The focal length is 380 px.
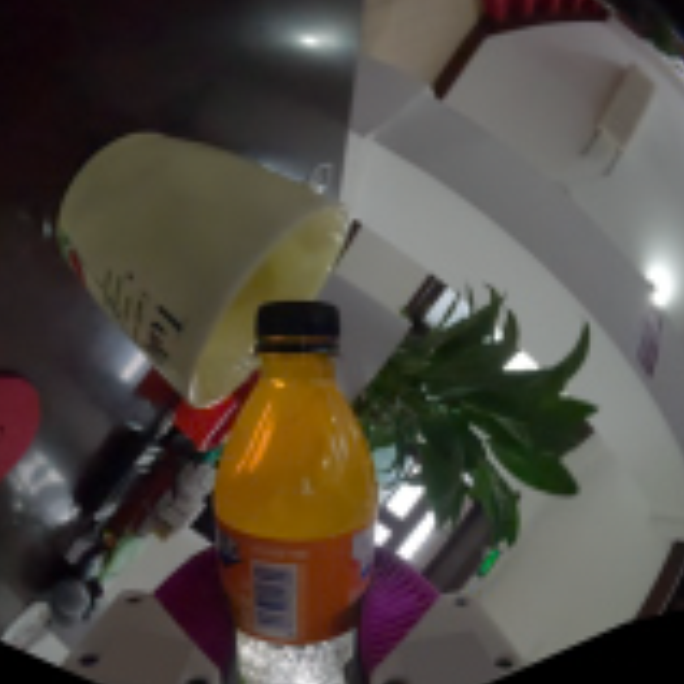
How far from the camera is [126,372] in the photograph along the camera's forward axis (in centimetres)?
24.3

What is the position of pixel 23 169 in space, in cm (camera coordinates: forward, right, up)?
(8.2, -10.5, 6.6)

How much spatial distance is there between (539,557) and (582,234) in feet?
9.644

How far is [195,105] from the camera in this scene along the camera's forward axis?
141 millimetres

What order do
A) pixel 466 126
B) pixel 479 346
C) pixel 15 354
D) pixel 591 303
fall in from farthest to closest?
pixel 466 126, pixel 591 303, pixel 479 346, pixel 15 354

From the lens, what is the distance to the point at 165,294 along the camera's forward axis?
0.098 m

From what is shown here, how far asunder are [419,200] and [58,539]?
1.245m

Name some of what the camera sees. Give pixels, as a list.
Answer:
- upright orange bottle (294, 492)

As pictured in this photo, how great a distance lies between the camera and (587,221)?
1.094 metres

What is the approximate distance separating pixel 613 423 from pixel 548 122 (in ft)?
7.177

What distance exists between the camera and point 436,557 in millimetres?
3360

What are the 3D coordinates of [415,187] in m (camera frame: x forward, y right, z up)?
(1.114, 0.242, 0.497)

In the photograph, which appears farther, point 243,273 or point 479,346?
point 479,346

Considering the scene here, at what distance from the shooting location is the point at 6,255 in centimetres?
9.6

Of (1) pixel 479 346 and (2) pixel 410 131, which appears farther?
(2) pixel 410 131

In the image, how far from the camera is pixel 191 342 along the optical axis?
0.317 ft

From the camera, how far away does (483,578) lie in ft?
9.985

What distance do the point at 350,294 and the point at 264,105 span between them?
0.362 metres
